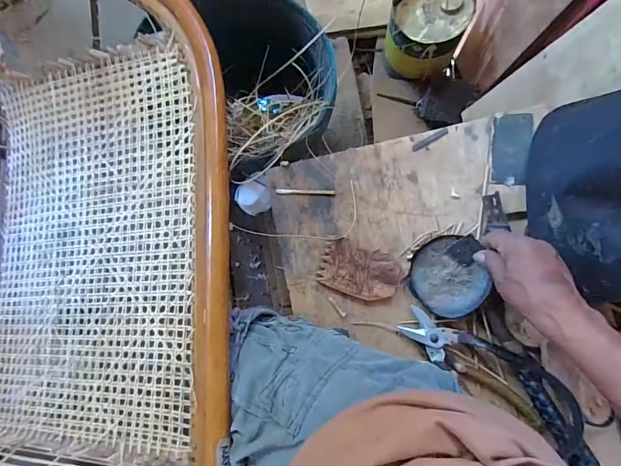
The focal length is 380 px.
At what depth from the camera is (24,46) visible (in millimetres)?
977

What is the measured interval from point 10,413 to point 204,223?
39.3 cm

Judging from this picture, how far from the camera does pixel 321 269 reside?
0.509 meters

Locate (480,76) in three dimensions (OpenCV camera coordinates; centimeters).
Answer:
(38.2, -35.2, 86.2)

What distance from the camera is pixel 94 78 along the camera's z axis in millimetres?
534

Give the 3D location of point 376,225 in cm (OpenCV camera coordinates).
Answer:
(8.9, -0.9, 51.7)

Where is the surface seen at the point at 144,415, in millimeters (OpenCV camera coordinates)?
(-190, 209, 440)

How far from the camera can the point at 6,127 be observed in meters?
0.612

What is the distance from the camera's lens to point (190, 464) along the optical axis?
408 millimetres

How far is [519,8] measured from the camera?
0.741 metres

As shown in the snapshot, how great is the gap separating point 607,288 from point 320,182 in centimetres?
34.9

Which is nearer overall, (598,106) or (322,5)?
(598,106)

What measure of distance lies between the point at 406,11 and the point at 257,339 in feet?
2.389

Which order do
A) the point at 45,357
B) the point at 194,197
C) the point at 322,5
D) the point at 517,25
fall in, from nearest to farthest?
the point at 194,197 → the point at 45,357 → the point at 517,25 → the point at 322,5

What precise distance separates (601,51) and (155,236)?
601 mm

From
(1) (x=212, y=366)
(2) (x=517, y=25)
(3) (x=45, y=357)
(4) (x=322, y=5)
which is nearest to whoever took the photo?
(1) (x=212, y=366)

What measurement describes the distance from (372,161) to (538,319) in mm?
284

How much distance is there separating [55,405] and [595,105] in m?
0.748

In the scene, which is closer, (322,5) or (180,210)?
(180,210)

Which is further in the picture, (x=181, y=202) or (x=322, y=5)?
(x=322, y=5)

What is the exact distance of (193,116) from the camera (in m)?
0.483

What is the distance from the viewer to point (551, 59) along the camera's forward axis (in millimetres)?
541

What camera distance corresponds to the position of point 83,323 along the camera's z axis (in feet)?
1.636
